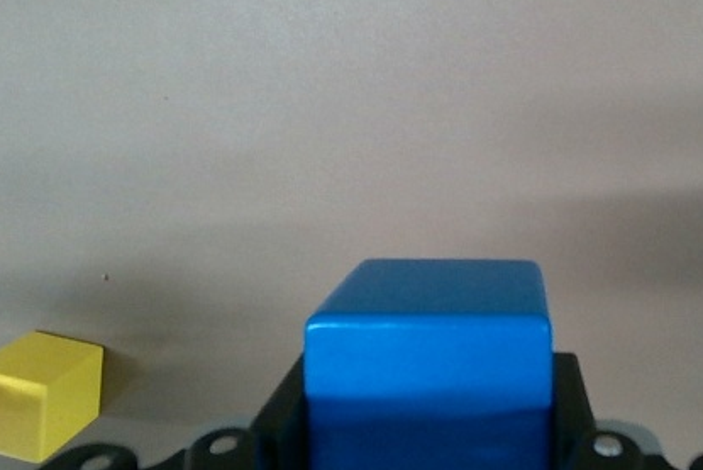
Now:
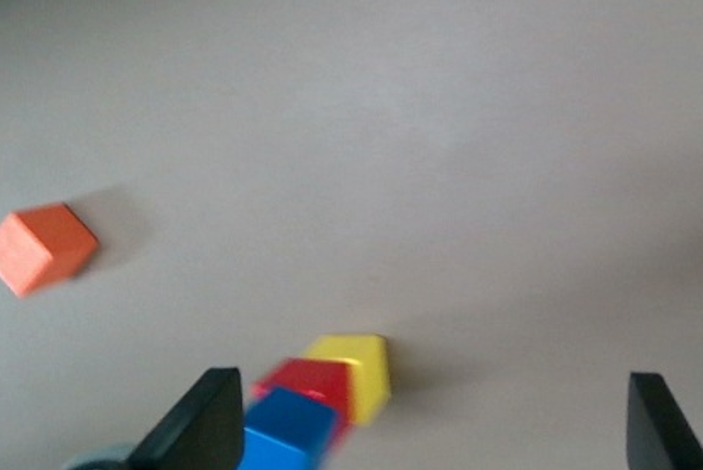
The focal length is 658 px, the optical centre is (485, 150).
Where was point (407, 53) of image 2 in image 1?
[197, 11]
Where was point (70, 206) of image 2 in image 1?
out of view
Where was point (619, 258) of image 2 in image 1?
hidden
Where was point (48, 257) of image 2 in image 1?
out of view
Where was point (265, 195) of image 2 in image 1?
out of view
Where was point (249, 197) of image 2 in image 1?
out of view
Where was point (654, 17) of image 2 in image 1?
[514, 57]
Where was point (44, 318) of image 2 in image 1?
out of view
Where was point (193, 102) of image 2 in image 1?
out of view
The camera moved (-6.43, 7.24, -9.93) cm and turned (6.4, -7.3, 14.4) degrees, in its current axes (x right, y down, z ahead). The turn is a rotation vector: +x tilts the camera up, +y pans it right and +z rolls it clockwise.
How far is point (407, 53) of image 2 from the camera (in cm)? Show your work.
Match in image 1: (197, 11)
Lens distortion: small
Corrected for the turn = (197, 11) rotated by (-6.4, 7.3, -14.4) degrees = (279, 151)
Shift in x = 279 − 407 = -128 px
Pixels from centre = 279 − 485 = -206 px
Depth = (focal length × move right − pixels from centre × move ahead) / shift = (658 × (-6.43) − (-206) × (-9.93)) / (-128) = (-4230.94 − 2045.58) / (-128) = -6276.52 / (-128) = 49.0 cm
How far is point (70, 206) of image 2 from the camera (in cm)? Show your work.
Match in image 1: out of view, so can't triangulate
Depth by eye ≈ 55.6 cm
